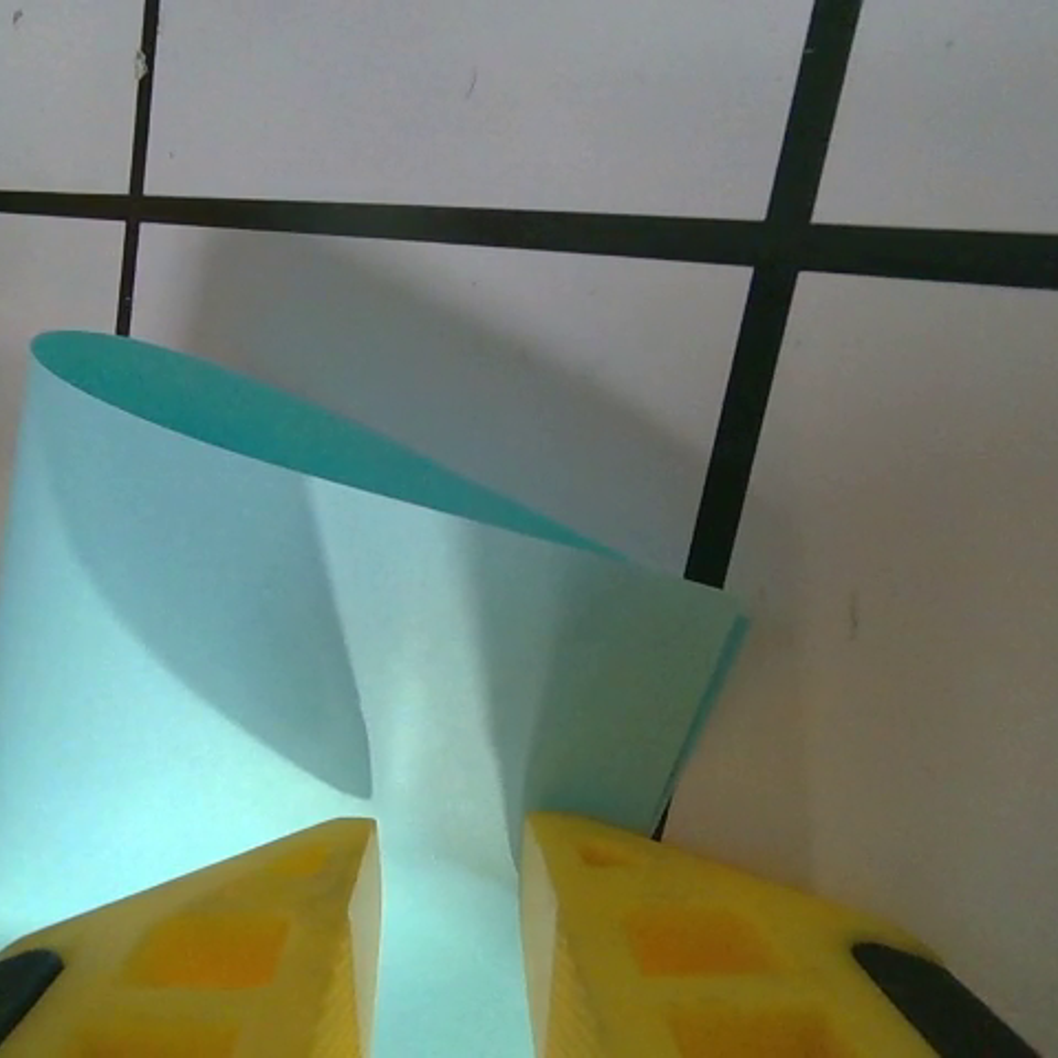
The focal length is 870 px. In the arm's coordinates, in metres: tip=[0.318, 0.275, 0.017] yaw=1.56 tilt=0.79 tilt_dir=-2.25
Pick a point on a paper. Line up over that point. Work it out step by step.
Paper: at (212, 640)
Spot straight below the gripper: (463, 853)
Gap right in the picture ≈ -0.026 m
Gap up in the picture ≈ 0.023 m
Picture right, in the arm's axes = (cos(yaw), sin(yaw)) = (cos(1.56), sin(1.56)) = (0.011, 1.000)
Picture up, in the arm's axes = (-sin(yaw), cos(yaw)) = (-1.000, 0.011)
Move = gap right · picture right + gap up · picture up = -0.026 · (0.011, 1.000) + 0.023 · (-1.000, 0.011) = (-0.023, -0.026) m
New position = tip + move = (0.318, 0.275) + (-0.023, -0.026) = (0.295, 0.249) m
Distance to move = √((-0.023)² + (-0.026)²) = 0.035 m
Lined up to begin with (within 0.02 m)? 0.035 ≥ 0.02, so no
